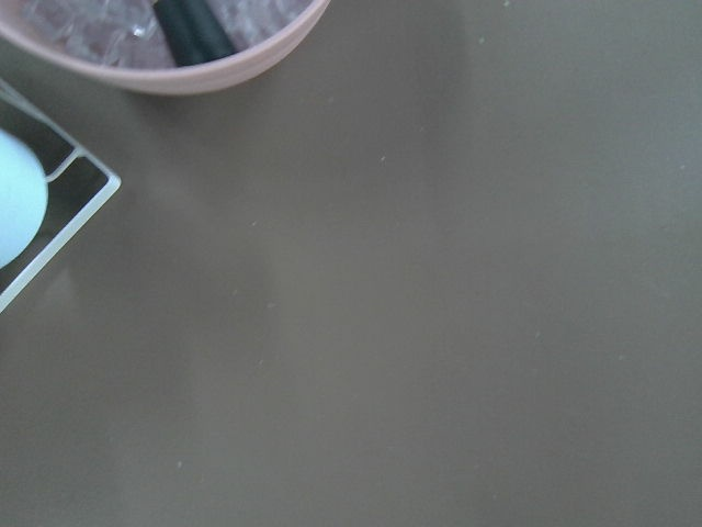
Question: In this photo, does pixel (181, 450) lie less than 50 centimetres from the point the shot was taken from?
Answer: Yes.

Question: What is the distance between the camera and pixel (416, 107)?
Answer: 32.2 centimetres.

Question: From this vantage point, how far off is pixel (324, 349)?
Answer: 31.0 centimetres.

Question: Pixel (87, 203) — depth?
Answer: 29.9 centimetres.

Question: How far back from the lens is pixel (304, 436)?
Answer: 30.7 centimetres.

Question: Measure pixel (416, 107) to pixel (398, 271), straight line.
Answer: 10.4 centimetres.

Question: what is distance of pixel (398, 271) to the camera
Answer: 31.6 centimetres.

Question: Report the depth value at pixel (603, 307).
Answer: 32.8 centimetres.

